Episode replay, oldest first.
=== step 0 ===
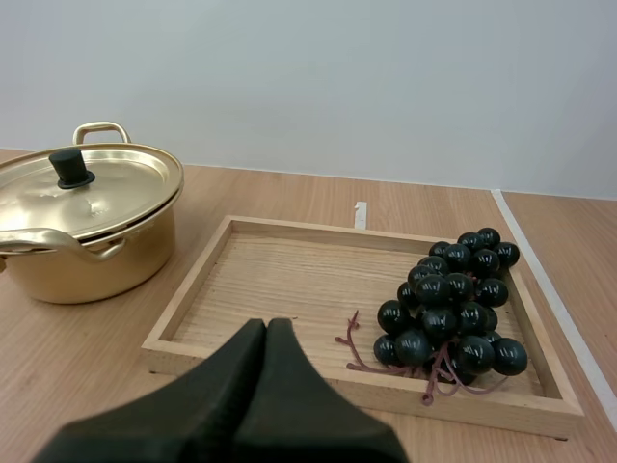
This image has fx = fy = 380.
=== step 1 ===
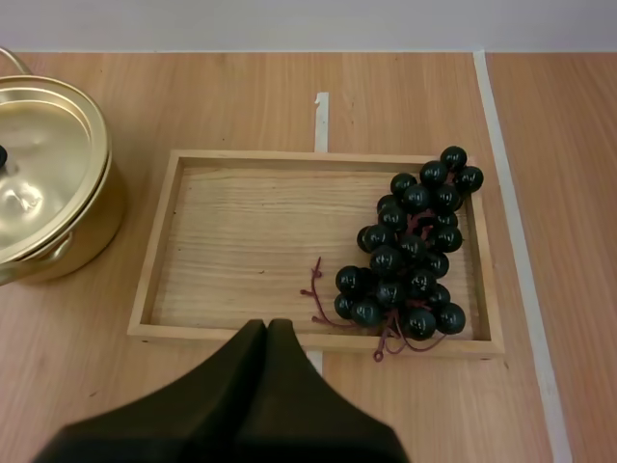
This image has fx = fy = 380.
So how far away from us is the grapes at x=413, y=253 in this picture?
approx. 246 mm
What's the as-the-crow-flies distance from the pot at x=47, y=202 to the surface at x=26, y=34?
approx. 275 mm
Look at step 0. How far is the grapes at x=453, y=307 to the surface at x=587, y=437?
approx. 104 mm
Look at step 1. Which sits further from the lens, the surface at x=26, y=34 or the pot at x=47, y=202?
the surface at x=26, y=34
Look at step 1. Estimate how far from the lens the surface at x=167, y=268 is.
approx. 297 mm
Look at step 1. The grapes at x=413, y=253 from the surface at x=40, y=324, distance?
approx. 289 mm
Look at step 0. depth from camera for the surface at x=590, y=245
approx. 372 mm
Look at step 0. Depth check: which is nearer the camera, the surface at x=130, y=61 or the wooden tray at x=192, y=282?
the wooden tray at x=192, y=282
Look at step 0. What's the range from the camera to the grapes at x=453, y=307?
approx. 232 mm
